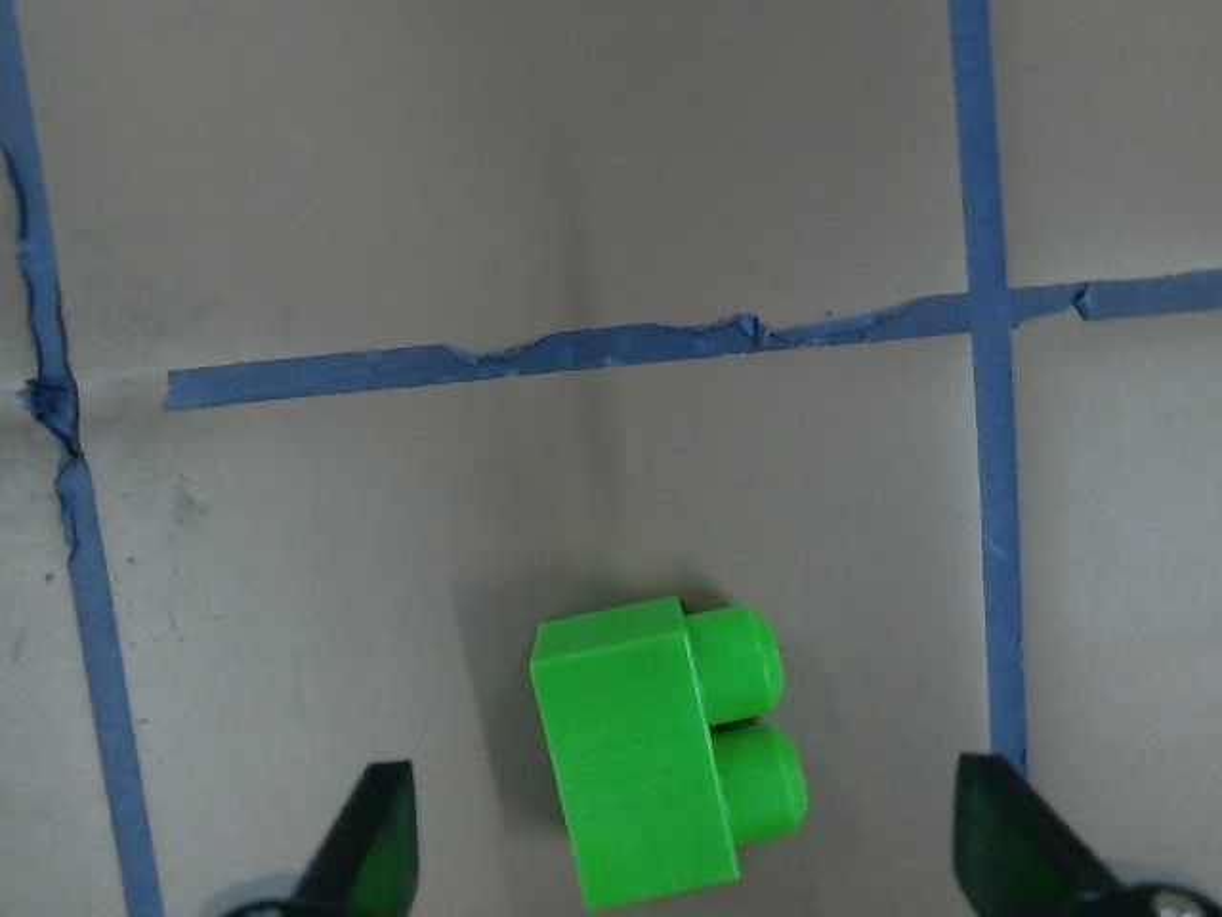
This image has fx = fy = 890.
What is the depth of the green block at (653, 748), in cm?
22.9
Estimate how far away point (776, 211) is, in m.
0.223
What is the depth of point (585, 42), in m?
0.218
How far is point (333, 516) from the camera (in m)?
0.233
